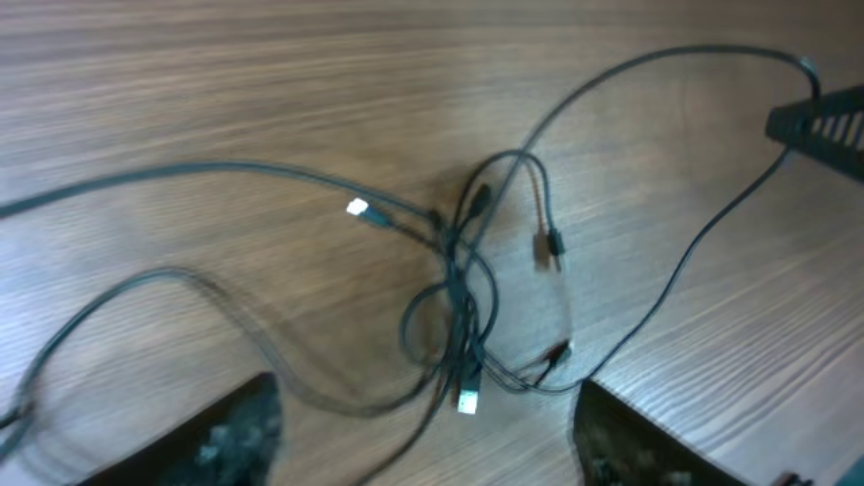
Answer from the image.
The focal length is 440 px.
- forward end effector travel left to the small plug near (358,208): 0.18 m.
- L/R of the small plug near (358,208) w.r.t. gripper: Left.
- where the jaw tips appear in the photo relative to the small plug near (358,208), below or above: Below.
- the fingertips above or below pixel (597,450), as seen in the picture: Above.
